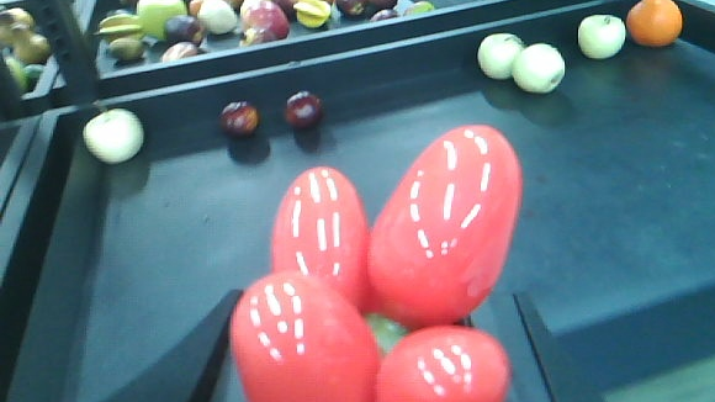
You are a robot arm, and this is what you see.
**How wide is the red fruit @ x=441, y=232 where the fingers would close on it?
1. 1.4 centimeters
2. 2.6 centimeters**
2. 2.6 centimeters

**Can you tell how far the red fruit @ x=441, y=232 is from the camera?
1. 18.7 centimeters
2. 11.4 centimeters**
2. 11.4 centimeters

